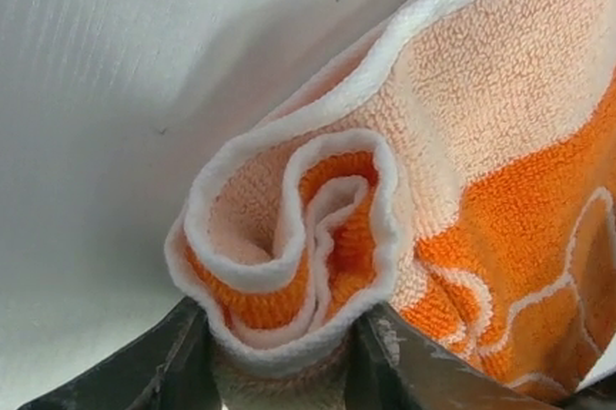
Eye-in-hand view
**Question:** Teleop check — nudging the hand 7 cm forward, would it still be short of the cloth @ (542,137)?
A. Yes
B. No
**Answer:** B

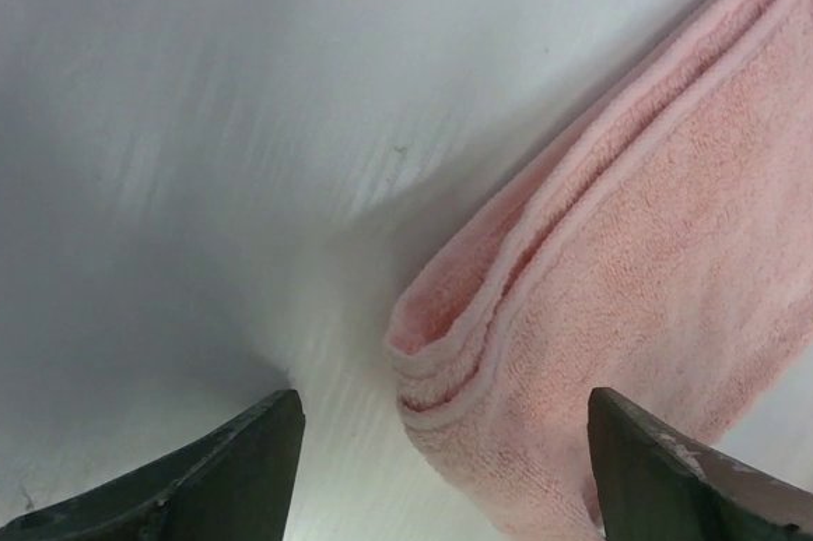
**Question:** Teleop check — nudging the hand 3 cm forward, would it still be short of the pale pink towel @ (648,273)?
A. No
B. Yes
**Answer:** B

